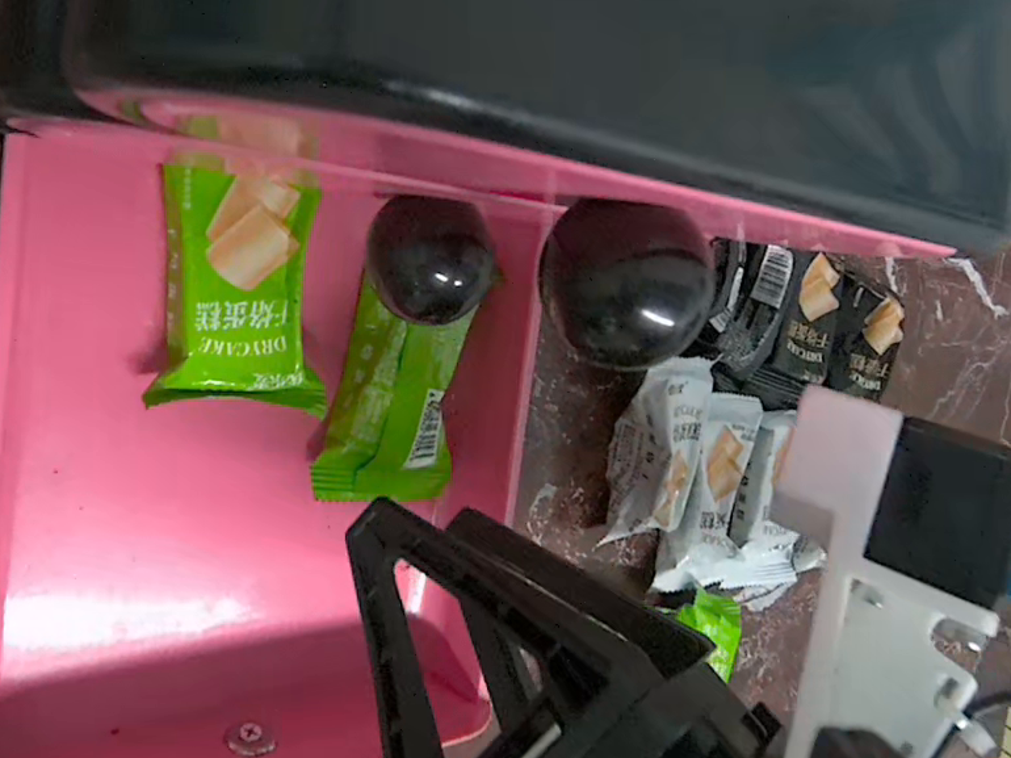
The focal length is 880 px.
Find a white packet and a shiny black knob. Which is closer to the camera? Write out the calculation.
White packet: pixel (697, 549), depth ≈ 39.8 cm
Shiny black knob: pixel (435, 269), depth ≈ 19.9 cm
Compare the depths: 19.9 < 39.8
Closer: shiny black knob
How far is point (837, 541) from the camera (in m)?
0.189
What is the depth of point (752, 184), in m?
0.127
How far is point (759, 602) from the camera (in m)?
0.471
